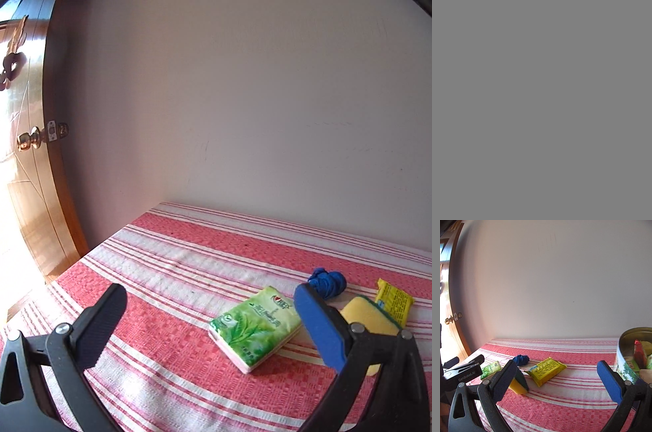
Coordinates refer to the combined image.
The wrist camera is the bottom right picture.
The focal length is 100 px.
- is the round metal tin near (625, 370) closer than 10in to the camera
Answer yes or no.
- yes
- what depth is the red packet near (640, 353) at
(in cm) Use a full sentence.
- The red packet near (640, 353) is at a depth of 12.7cm.
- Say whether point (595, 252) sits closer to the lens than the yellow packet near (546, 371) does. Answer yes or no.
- no
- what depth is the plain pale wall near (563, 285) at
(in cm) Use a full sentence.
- The camera sees the plain pale wall near (563, 285) at a depth of 31.3cm.
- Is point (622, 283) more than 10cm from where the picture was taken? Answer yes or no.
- yes
